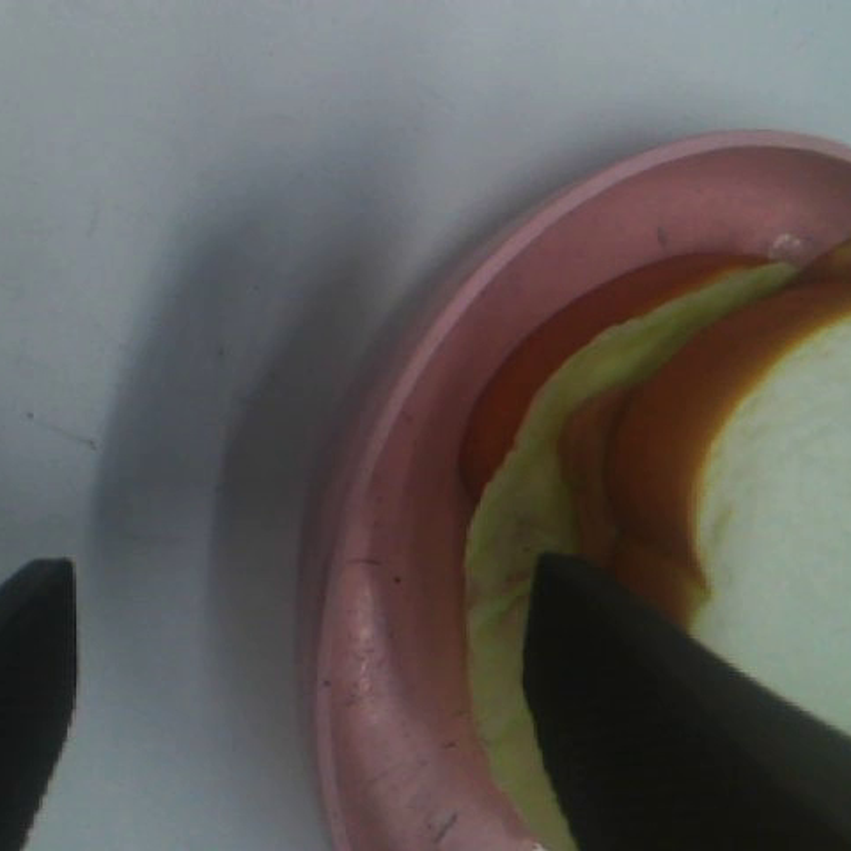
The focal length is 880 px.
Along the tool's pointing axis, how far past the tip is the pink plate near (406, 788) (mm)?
50 millimetres from the fingertips.
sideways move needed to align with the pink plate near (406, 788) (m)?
For the pink plate near (406, 788): 0.024 metres to the right.
